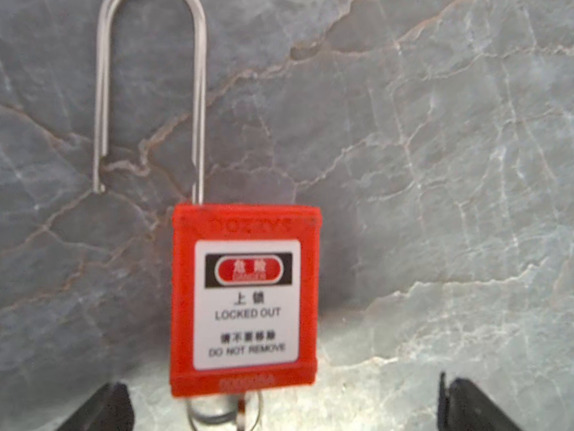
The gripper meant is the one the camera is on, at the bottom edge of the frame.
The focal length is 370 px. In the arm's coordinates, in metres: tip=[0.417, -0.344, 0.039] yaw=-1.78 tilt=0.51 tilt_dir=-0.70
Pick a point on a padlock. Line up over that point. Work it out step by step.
Padlock: at (245, 302)
Going straight down, the gripper lands at: (273, 403)
Gap right in the image: about -0.007 m
Gap up in the image: about 0.025 m
Image right, in the arm's axes = (cos(yaw), sin(yaw)) = (cos(-1.78), sin(-1.78)) = (-0.208, -0.978)
Image up, in the arm's axes = (-sin(yaw), cos(yaw)) = (0.978, -0.208)
Move = gap right * image right + gap up * image up = -0.007 * (-0.208, -0.978) + 0.025 * (0.978, -0.208) = (0.026, 0.002) m
Goal = tip + move = (0.417, -0.344) + (0.026, 0.002) = (0.443, -0.342) m
Length of the move = sqrt(0.026^2 + 0.002^2) = 0.026 m
Already lined up (within 0.02 m)? 0.026 >= 0.02, so no
